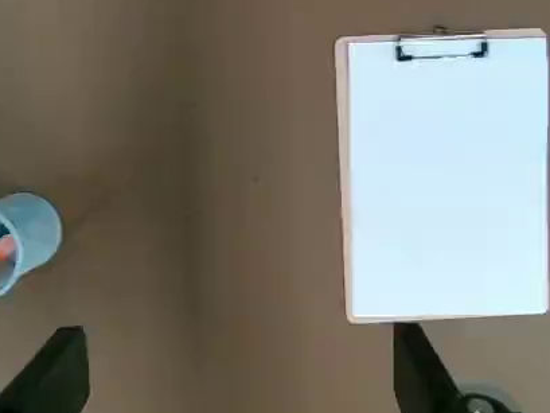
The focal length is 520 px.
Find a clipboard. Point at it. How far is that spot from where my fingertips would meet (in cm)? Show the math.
Where the fingertips would meet: at (244, 327), depth ~ 15.6 cm
Clipboard: at (443, 109), depth ~ 56.0 cm
Ahead = object depth - fingertip depth = 56.0 - 15.6 = 40.4 cm
Right of the fingertips ~ 19.1 cm
Down from the fingertips ~ -9.3 cm
Total distance = sqrt(ahead**2 + right**2 + down**2) = sqrt(40.4**2 + 19.1**2 + (-9.3)**2) = 45.6 cm
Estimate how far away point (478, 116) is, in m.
0.560
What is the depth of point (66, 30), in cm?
55.8
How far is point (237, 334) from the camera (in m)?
0.575
